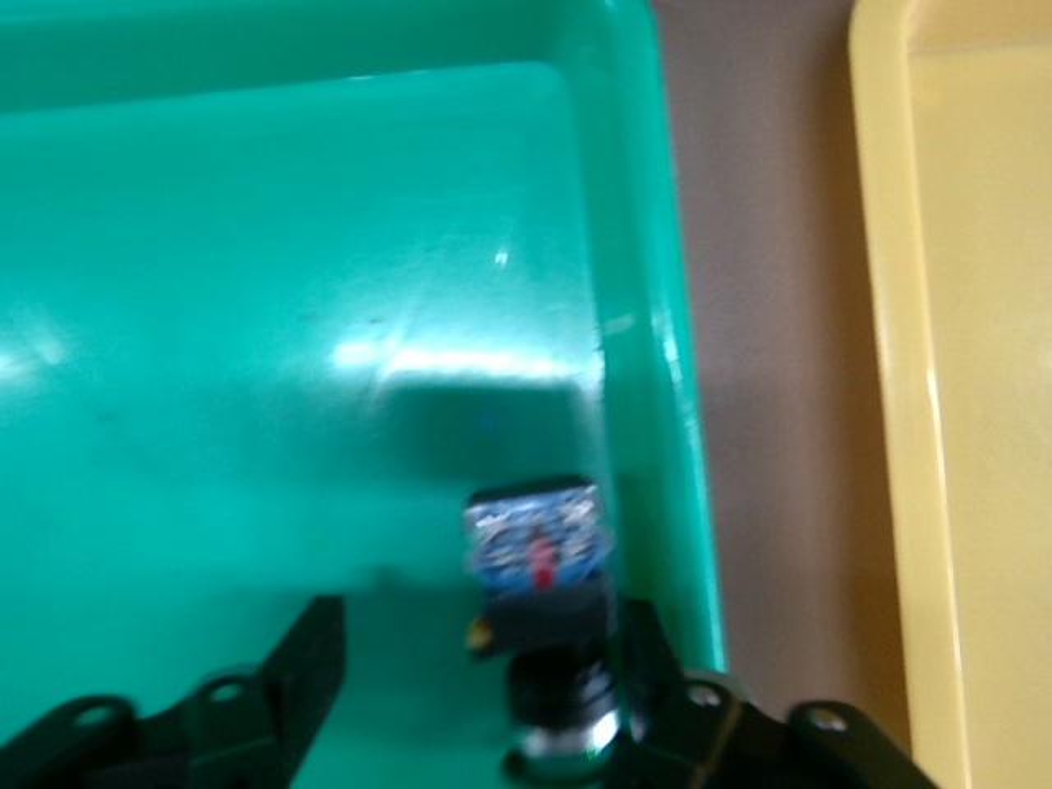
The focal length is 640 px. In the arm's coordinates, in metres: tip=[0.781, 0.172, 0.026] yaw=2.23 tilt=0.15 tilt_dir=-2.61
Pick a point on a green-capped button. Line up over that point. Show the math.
Green-capped button: pixel (562, 687)
Going straight down, the gripper lands at: (488, 628)
Gap right in the picture ≈ 0.019 m
Gap up in the picture ≈ -0.016 m
Picture right, in the arm's axes = (cos(yaw), sin(yaw)) = (cos(2.23), sin(2.23)) = (-0.612, 0.790)
Picture up, in the arm's axes = (-sin(yaw), cos(yaw)) = (-0.790, -0.612)
Move = gap right × picture right + gap up × picture up = 0.019 × (-0.612, 0.790) + (-0.016) × (-0.790, -0.612) = (0.001, 0.025) m
Target = tip + move = (0.781, 0.172) + (0.001, 0.025) = (0.782, 0.197) m
Distance to move = √(0.001² + 0.025²) = 0.025 m
Lined up before moving (within 0.02 m)? 0.025 ≥ 0.02, so no
